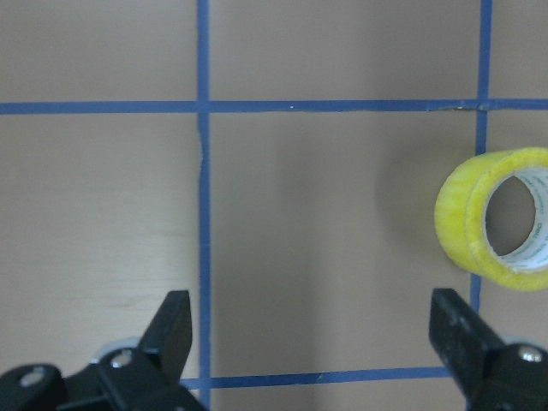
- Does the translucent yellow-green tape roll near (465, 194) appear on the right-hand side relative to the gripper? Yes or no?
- yes
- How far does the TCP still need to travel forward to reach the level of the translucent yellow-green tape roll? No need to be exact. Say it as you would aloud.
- sixteen centimetres
